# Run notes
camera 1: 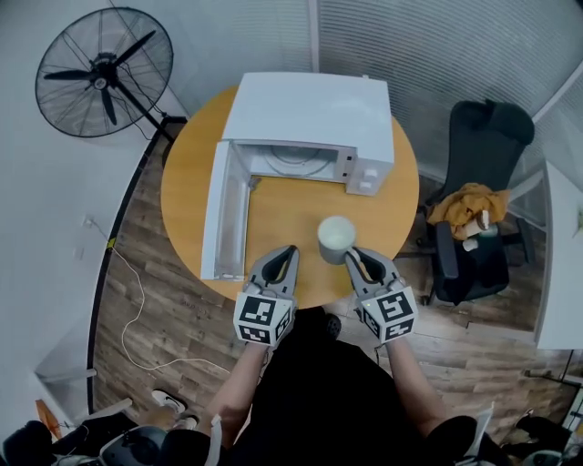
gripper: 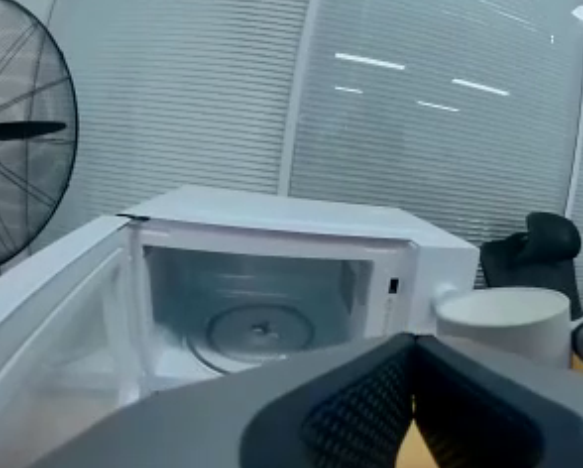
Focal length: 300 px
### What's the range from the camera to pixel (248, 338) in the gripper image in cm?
51.1 cm

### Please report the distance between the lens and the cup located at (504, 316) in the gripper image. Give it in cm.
12.5 cm

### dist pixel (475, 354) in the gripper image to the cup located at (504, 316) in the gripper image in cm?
8.4 cm

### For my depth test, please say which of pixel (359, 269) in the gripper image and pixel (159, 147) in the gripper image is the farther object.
pixel (159, 147) in the gripper image

